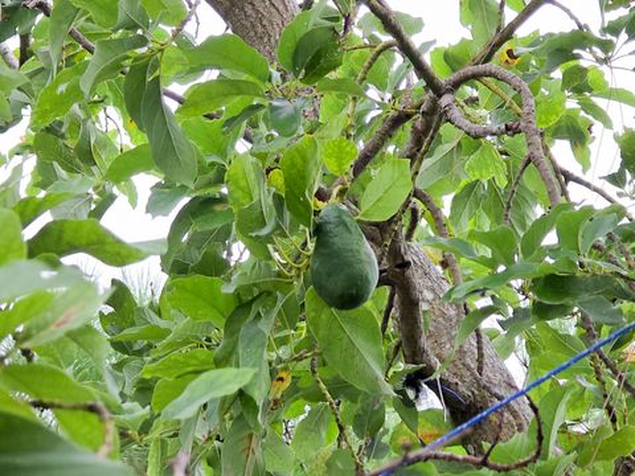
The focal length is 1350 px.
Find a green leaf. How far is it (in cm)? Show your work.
Position in the image: (166, 135)
Edges: (148, 64), (188, 185)
Size in pixels = √((188 − 148)² + (185 − 64)²) = 127 px
Actual size ≈ 16.7 cm
Distance = focal length × actual size ÷ size in pixels = 1350 × 16.7 ÷ 127 = 177.5 cm
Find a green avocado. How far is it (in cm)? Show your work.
Position in the image: (341, 261)
Edges: (332, 204), (351, 308)
Size in pixels = √((351 − 332)² + (308 − 204)²) = 106 px
Actual size ≈ 12.0 cm
Distance = focal length × actual size ÷ size in pixels = 1350 × 12.0 ÷ 106 = 152.8 cm
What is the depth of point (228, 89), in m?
1.786
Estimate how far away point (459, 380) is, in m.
2.142
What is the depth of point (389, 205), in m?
1.634
